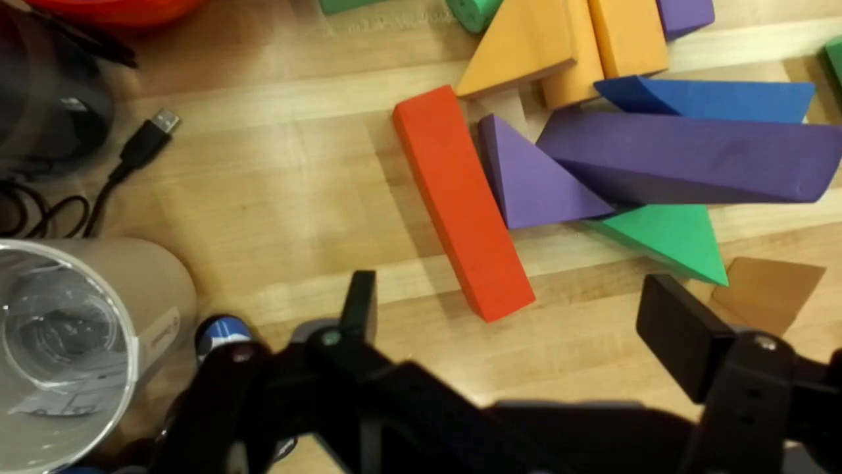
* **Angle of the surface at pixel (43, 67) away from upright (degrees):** 1 deg
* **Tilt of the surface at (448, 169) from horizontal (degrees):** 3 deg
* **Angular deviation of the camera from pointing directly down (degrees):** 9 deg
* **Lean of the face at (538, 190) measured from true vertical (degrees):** 88 deg
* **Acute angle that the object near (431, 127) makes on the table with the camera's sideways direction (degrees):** 67 deg
